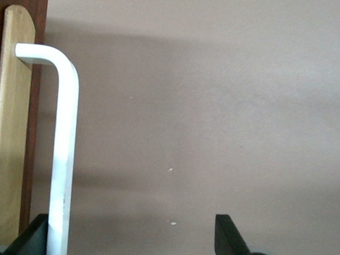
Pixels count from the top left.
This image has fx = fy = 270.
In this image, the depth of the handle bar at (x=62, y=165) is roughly 0.133 m.
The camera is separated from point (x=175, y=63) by 0.290 m.
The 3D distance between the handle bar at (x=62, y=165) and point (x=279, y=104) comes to 0.234 m.
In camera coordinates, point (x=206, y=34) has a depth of 0.293 m.
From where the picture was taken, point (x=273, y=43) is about 0.294 m away.
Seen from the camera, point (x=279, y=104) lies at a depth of 0.291 m.
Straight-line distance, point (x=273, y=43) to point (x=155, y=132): 0.156 m.
